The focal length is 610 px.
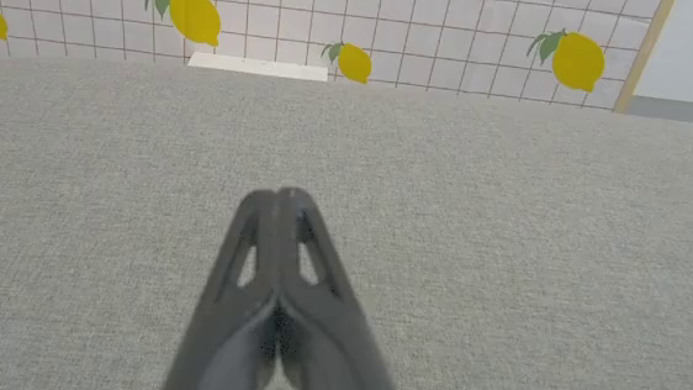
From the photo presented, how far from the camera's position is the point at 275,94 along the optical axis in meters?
0.421

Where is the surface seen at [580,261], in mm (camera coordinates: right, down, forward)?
(109, 31, 309)

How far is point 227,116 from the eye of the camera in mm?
386

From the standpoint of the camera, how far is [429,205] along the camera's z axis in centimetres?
32.9

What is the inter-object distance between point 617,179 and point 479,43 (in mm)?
621

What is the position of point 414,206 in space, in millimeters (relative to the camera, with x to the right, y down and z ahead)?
(34, 5, 325)

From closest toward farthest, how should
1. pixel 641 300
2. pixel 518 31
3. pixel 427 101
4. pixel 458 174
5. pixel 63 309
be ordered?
1. pixel 63 309
2. pixel 641 300
3. pixel 458 174
4. pixel 427 101
5. pixel 518 31

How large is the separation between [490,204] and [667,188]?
4.57 inches

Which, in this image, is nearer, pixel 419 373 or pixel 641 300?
pixel 419 373

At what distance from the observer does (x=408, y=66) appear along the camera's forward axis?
97.6cm

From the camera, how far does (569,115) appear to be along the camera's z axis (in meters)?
0.454

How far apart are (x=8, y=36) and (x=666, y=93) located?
1.198 m

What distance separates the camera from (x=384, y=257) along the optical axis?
0.952ft

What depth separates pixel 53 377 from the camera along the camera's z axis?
211mm

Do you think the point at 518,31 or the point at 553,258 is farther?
the point at 518,31

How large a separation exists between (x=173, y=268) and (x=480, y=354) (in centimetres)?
13.2

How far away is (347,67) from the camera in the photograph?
0.968 m

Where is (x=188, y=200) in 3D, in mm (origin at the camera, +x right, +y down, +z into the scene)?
(-82, 2, 307)

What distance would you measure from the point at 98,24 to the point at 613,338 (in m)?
0.891

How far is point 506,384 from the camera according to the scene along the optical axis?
0.240 m

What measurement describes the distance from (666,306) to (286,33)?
75.5 cm

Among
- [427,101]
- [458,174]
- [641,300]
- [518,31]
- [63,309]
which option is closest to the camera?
[63,309]

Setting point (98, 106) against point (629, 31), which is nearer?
point (98, 106)
